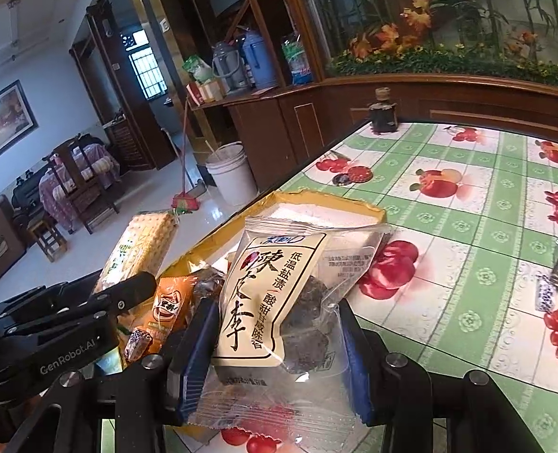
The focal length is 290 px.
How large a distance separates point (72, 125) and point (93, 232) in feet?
8.22

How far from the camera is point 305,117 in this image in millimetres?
1477

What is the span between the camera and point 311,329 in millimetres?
99

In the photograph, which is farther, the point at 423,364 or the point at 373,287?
the point at 373,287

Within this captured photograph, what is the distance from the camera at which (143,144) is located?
11.317ft

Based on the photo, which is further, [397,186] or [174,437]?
[397,186]

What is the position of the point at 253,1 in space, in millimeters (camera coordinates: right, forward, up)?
(-129, 1230, 1216)

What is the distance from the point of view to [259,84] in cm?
158.0

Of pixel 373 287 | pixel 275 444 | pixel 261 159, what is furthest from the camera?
pixel 261 159

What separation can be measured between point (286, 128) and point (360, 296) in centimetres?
137.1

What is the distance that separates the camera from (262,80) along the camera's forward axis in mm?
1555

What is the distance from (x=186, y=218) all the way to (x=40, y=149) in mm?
3570

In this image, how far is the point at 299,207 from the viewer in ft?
1.33

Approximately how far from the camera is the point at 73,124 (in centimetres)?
373.9

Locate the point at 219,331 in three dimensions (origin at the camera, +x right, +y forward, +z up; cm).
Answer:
(-2.1, 9.9, -3.8)

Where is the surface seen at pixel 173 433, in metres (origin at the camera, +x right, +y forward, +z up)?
(-0.093, 0.200, -0.185)

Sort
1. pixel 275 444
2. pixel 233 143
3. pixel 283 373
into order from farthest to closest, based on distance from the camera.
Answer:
1. pixel 233 143
2. pixel 275 444
3. pixel 283 373

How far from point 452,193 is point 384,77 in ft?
3.30

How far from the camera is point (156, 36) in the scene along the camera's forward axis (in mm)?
1771

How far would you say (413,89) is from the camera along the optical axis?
1.07m

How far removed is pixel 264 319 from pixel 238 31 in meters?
2.09

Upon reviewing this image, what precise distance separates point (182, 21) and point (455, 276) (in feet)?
7.46
